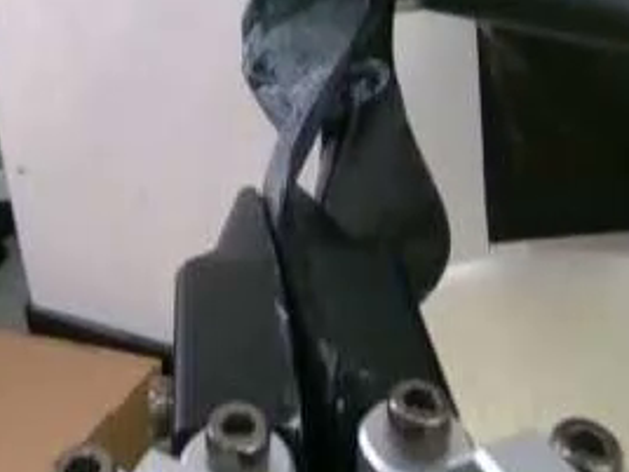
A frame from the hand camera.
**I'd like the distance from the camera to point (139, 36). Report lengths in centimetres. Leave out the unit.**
71.2

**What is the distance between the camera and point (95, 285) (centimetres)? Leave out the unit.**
86.4

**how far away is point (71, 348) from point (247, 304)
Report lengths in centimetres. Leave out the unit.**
75.9

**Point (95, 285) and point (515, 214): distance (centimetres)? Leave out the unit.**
52.3

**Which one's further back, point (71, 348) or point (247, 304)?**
point (71, 348)

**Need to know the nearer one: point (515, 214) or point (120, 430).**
point (515, 214)

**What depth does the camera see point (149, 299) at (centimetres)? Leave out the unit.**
81.9

